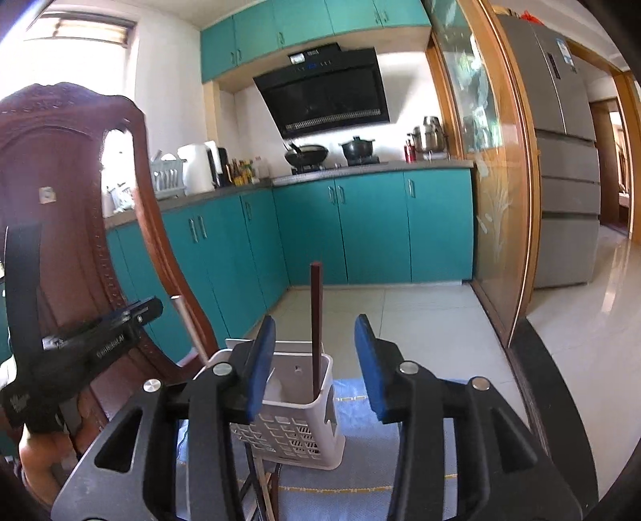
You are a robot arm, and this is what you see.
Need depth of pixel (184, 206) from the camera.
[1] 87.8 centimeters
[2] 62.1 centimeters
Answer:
[1]
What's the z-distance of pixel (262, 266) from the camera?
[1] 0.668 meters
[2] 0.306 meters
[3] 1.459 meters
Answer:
[3]
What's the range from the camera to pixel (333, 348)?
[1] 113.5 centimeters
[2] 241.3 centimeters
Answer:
[1]
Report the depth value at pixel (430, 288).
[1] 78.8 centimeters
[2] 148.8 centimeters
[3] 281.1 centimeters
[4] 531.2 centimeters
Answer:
[2]
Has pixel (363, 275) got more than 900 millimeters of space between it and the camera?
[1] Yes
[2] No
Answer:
[1]
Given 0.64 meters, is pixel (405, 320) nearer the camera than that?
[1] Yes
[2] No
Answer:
[2]
